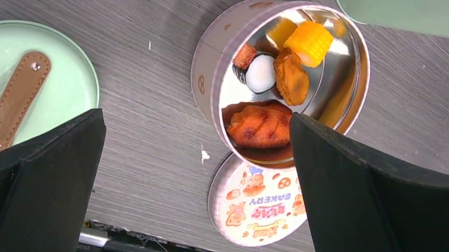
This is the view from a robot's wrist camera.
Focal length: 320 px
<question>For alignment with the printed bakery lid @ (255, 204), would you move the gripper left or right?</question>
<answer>right</answer>
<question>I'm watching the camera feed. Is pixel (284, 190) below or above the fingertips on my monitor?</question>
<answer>below</answer>
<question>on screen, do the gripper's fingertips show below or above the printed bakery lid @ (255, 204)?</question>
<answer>above</answer>
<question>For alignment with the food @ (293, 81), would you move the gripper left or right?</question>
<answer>right</answer>
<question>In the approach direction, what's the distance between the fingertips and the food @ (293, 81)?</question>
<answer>9 centimeters</answer>
